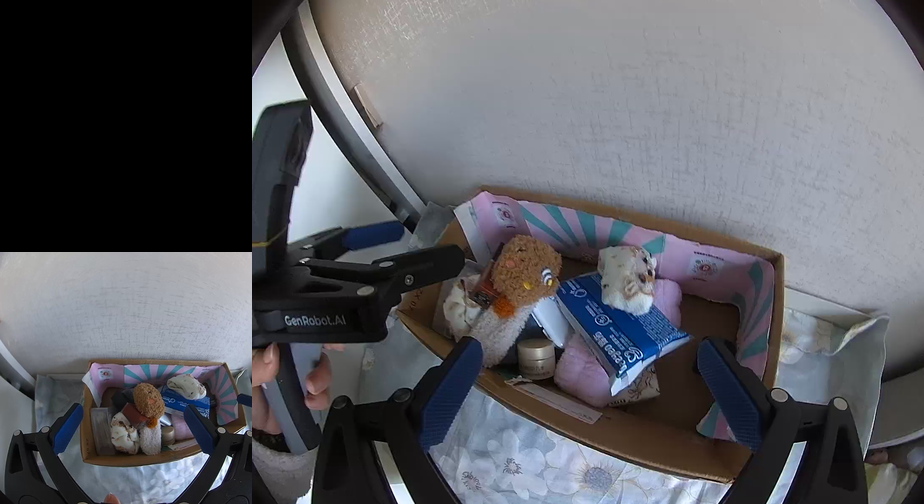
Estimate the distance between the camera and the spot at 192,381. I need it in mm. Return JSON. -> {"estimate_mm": 266}
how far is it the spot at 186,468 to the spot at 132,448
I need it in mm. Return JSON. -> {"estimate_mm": 190}
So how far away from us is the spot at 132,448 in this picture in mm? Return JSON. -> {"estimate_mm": 226}
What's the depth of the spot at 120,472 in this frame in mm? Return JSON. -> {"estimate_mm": 236}
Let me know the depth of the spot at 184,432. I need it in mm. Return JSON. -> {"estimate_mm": 250}
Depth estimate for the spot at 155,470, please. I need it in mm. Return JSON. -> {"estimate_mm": 238}
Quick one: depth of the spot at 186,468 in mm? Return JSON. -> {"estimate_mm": 235}
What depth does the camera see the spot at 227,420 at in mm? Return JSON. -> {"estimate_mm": 249}
